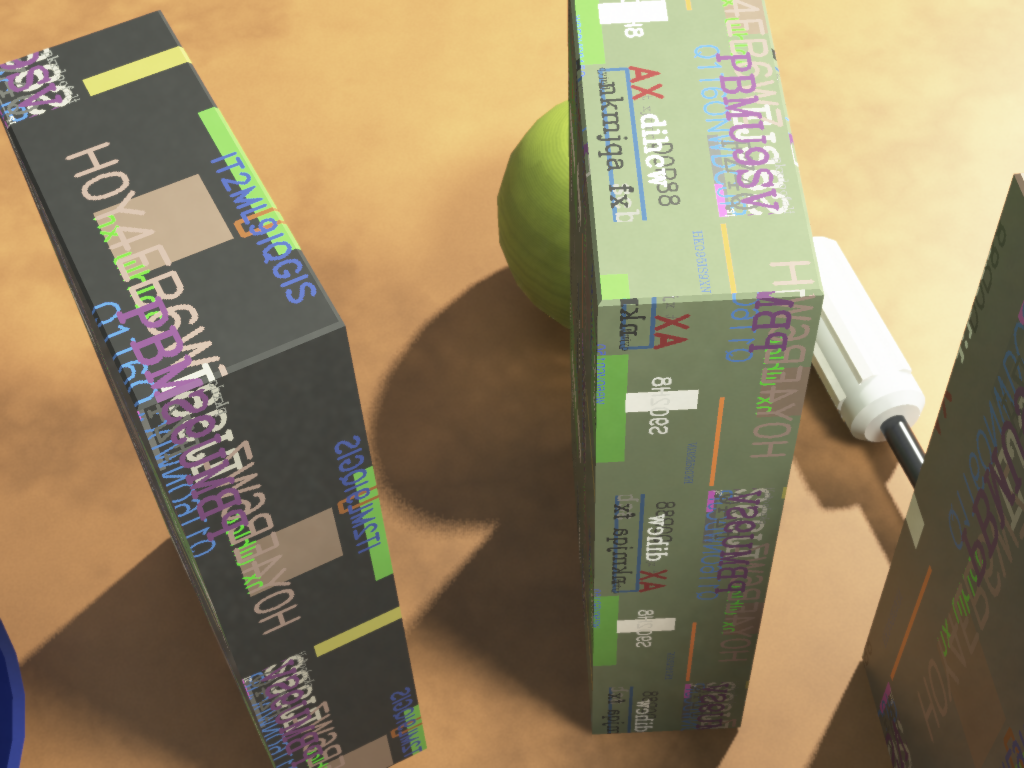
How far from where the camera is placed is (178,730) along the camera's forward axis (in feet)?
1.37

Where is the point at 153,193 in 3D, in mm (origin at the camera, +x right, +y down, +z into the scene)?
(-66, -35, 288)

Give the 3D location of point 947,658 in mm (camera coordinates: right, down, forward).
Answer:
(97, 61, 346)

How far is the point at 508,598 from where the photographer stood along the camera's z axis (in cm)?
43.8

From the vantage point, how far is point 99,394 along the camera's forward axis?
0.49 meters

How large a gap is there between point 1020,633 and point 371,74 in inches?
13.73

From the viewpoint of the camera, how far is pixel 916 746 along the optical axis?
0.38 metres

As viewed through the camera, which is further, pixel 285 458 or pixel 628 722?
pixel 628 722

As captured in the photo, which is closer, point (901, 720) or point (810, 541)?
point (901, 720)

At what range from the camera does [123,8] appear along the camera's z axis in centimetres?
59.7

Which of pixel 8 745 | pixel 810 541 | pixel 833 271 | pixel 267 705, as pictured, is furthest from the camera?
pixel 833 271

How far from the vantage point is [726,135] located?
0.958ft

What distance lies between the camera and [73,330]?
502mm

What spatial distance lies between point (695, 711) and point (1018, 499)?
13.7cm

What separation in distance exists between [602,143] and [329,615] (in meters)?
0.12

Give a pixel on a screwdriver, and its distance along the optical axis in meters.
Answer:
(864, 364), 0.451 meters

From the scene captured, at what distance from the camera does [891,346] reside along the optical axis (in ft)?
1.50

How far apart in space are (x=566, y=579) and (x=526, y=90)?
202 mm
